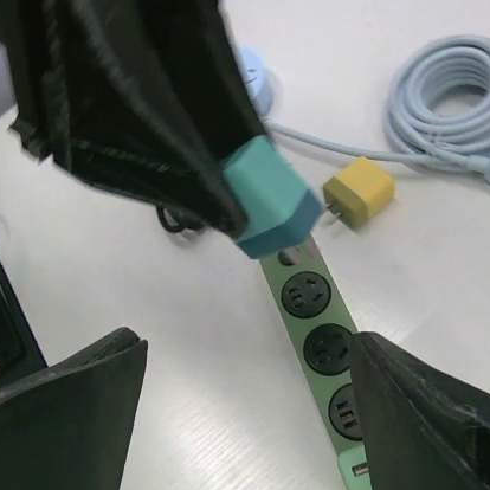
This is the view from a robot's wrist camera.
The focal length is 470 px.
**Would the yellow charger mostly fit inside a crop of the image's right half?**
yes

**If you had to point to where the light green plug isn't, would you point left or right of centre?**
left

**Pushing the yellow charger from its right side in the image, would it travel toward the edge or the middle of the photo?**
the middle

